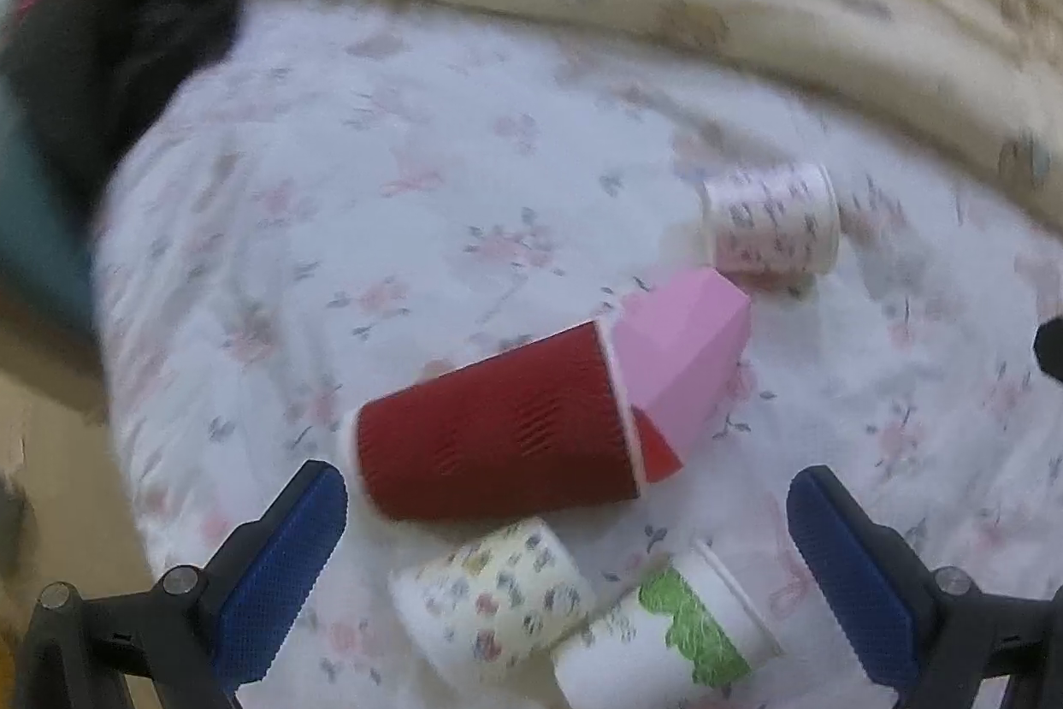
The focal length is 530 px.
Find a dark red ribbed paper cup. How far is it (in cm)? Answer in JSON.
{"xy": [511, 434], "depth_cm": 20.5}
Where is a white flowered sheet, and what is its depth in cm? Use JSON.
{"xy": [388, 195], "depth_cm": 35.8}
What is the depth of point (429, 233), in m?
0.341
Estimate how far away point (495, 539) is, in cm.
21.1
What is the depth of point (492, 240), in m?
0.335
